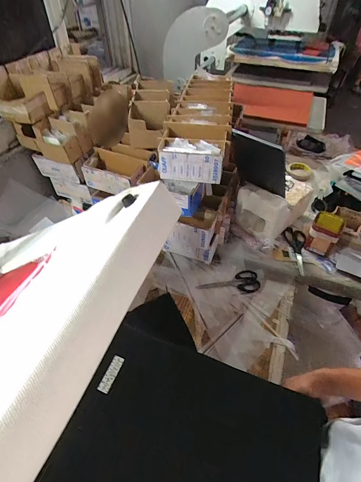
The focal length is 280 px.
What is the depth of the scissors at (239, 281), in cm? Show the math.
Opposite edges: (197, 288), (257, 273)
Actual size parallel to the image plane ≈ 17.4 cm
Apparent size = √((257 − 197)² + (288 − 273)²) = 62 px
Distance = focal length × actual size / apparent size = 280 × 17.4 / 62 = 78.6 cm
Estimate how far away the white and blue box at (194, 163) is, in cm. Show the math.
Opposite edges: (158, 156), (222, 162)
Actual size parallel to the image plane ≈ 15.9 cm
Apparent size = √((222 − 158)² + (162 − 156)²) = 64 px
Distance = focal length × actual size / apparent size = 280 × 15.9 / 64 = 69.6 cm
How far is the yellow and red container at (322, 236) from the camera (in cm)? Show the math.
Opposite edges: (333, 213), (315, 254)
Actual size parallel to the image plane ≈ 13.2 cm
Apparent size = √((333 − 315)² + (254 − 213)²) = 45 px
Distance = focal length × actual size / apparent size = 280 × 13.2 / 45 = 82.1 cm
